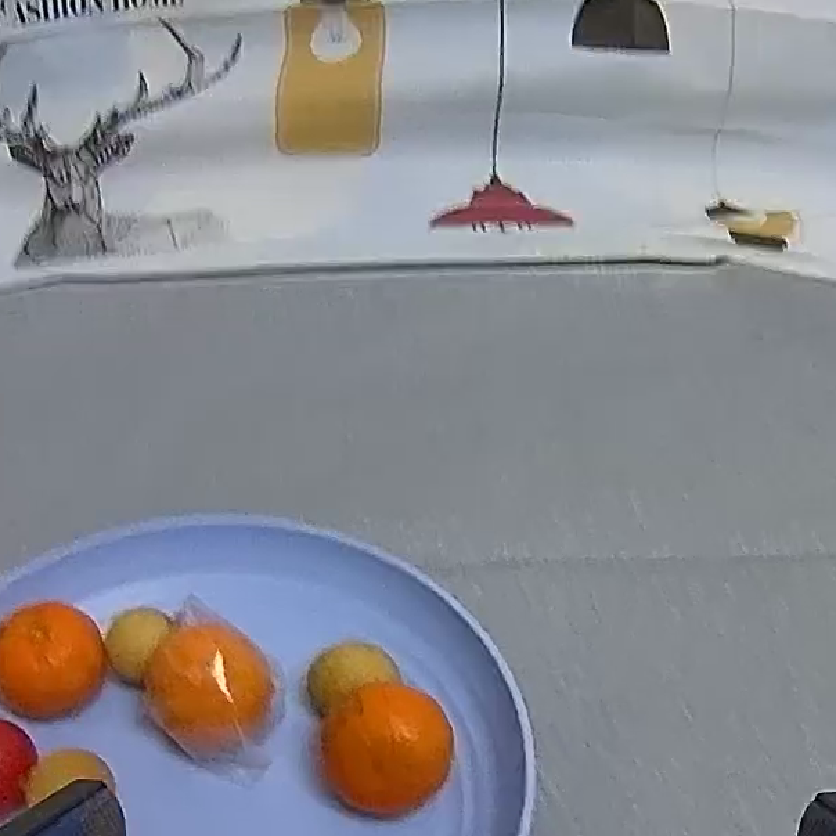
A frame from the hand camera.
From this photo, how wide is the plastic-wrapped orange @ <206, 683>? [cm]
About 4.0 centimeters.
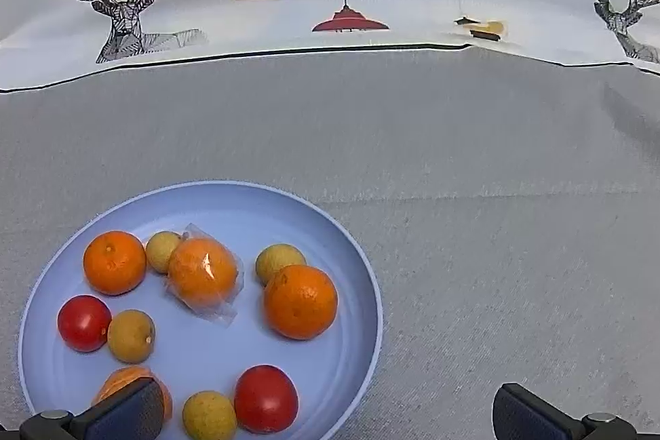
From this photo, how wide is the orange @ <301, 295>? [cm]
About 3.7 centimeters.
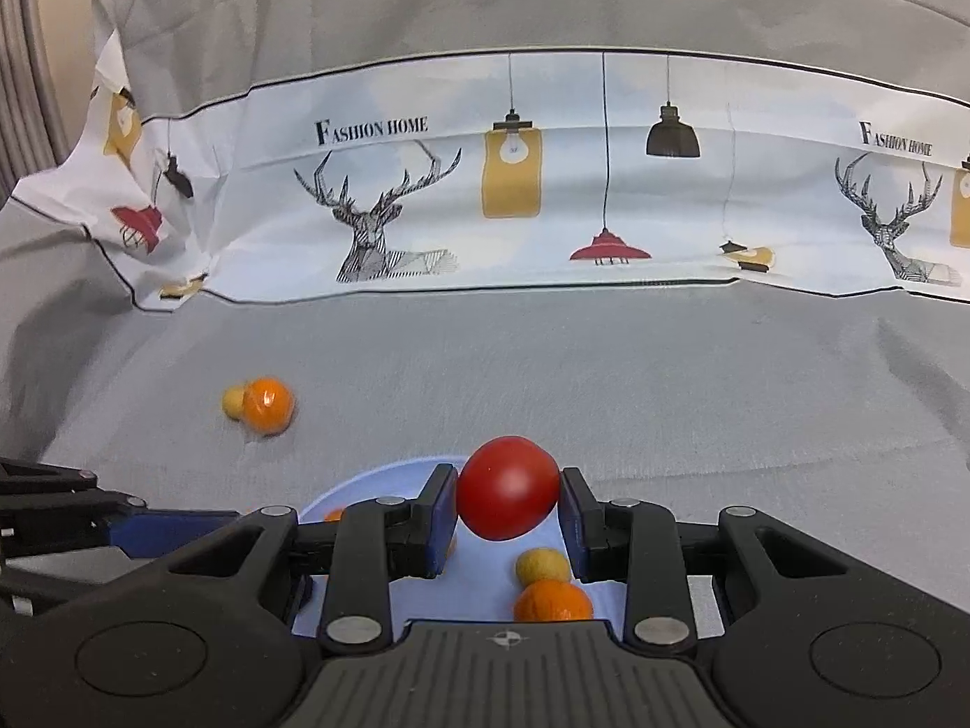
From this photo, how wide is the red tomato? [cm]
About 2.6 centimeters.
